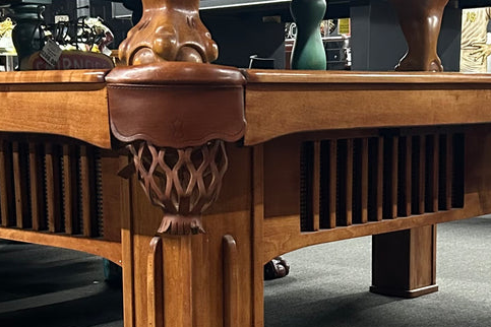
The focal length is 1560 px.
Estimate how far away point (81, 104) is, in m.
2.49
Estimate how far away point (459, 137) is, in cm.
305.5
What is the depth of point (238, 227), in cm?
258.6
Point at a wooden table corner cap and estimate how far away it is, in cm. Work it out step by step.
Pixel: (176, 105)
Edge pixels: (106, 103), (244, 106)
Apparent size = sqrt((244 - 106)^2 + (106 - 103)^2) = 138 px
Physical size: about 21.0 cm
Depth = focal length * physical size / apparent size = 1560 * 21.0 / 138 = 237.4 cm
